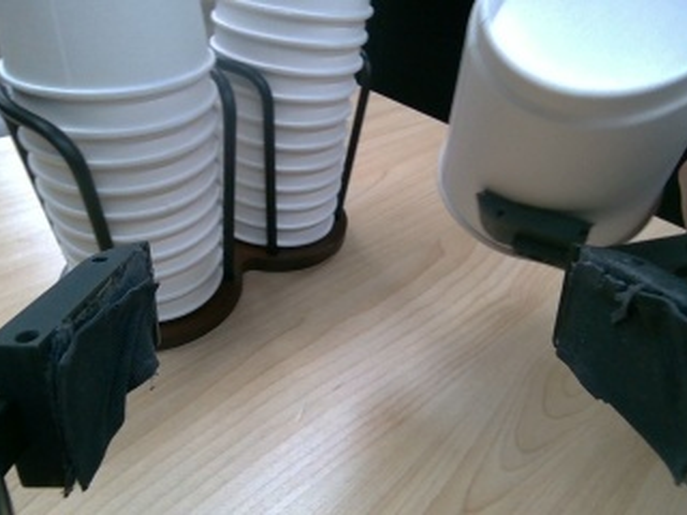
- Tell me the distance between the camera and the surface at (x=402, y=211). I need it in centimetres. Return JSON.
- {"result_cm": 38.8}
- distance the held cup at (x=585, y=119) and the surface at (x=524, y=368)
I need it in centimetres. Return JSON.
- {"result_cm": 17.8}
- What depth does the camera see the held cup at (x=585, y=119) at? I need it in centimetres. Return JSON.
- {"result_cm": 13.0}
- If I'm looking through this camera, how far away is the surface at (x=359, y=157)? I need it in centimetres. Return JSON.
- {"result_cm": 45.2}
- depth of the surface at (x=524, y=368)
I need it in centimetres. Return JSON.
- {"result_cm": 27.2}
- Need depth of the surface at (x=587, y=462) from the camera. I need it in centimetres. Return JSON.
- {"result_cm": 23.1}
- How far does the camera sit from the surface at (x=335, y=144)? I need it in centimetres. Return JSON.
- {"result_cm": 28.4}
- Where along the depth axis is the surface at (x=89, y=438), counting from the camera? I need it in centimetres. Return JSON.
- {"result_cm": 6.8}
